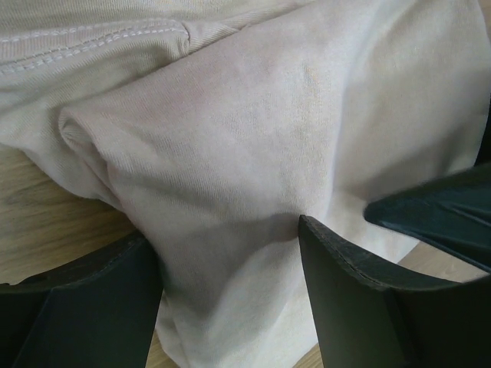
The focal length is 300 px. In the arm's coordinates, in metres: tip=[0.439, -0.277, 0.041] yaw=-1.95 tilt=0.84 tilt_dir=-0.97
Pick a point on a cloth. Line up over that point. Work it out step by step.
Cloth: pixel (224, 119)
Going straight down, the gripper lands at: (235, 220)
Offset right in the image ≈ -0.011 m
Offset up in the image ≈ 0.049 m
Image right, in the arm's axes = (cos(yaw), sin(yaw)) = (cos(-1.95), sin(-1.95)) = (-0.370, -0.929)
Image up, in the arm's axes = (-sin(yaw), cos(yaw)) = (0.929, -0.370)
Move = offset right · image right + offset up · image up = -0.011 · (-0.370, -0.929) + 0.049 · (0.929, -0.370) = (0.050, -0.008) m
Goal = tip + move = (0.439, -0.277) + (0.050, -0.008) = (0.489, -0.285) m
Length of the move = √(0.050² + (-0.008)²) = 0.051 m
Lined up before moving (within 0.02 m)? 0.051 ≥ 0.02, so no
